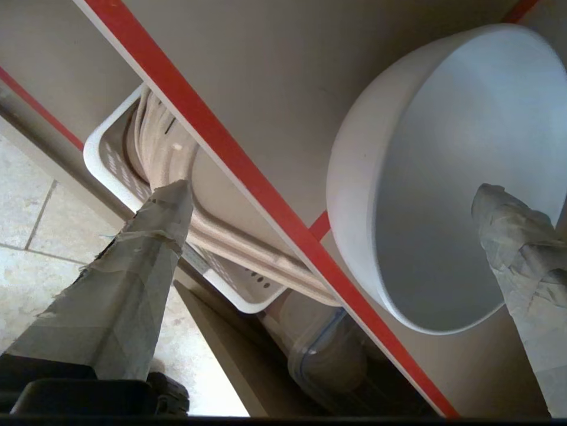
The range from the camera to the spot at pixel (297, 220) is 17.7 centimeters.
Looking at the spot at pixel (414, 311) and the spot at pixel (38, 75), the camera sits closer to the spot at pixel (414, 311).
The segment joining the spot at pixel (414, 311) and the spot at pixel (297, 220) has a length of 6.5 centimeters.
Measured from the camera, the farther of the spot at pixel (202, 239) and the spot at pixel (530, 69) is the spot at pixel (202, 239).
The straight-line distance between the spot at pixel (202, 239) and the spot at pixel (38, 75) is 34.8 centimeters.
